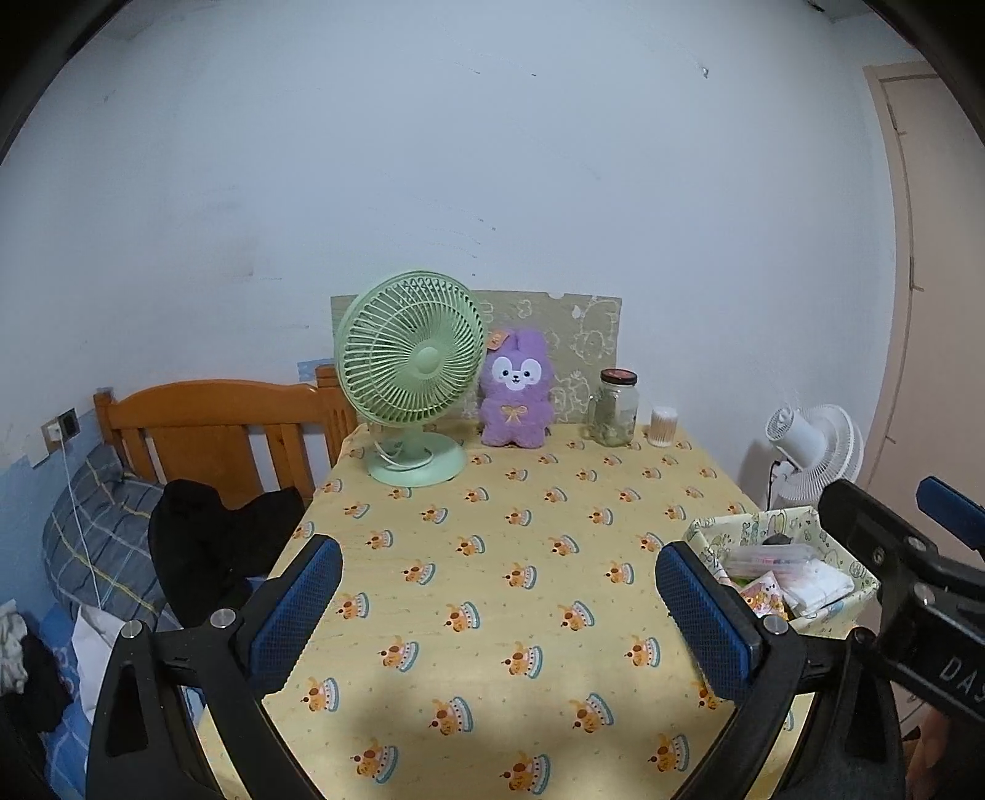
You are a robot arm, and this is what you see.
> In terms of the image's left and right, which way does the purple plush at 514,379 go to reach the fabric bin at 726,528?
Right
> Which direction, right or left, gets the fabric bin at 726,528 over to the green fan at 408,340?
Left
> Is the green fan at 408,340 to the right of the white fan at 819,440 or to the left of it, in the image?
Left
